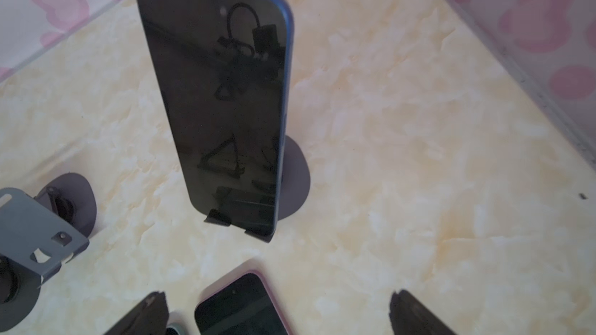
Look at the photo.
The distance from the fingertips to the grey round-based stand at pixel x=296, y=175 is 14.6 centimeters.
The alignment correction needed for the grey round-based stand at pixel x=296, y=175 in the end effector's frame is 2.1 centimeters right and 2.3 centimeters down.
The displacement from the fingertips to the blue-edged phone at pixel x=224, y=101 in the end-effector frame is 2.4 centimeters left, 6.1 centimeters up and 6.0 centimeters forward.
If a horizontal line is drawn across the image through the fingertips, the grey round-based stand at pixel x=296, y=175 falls above it.
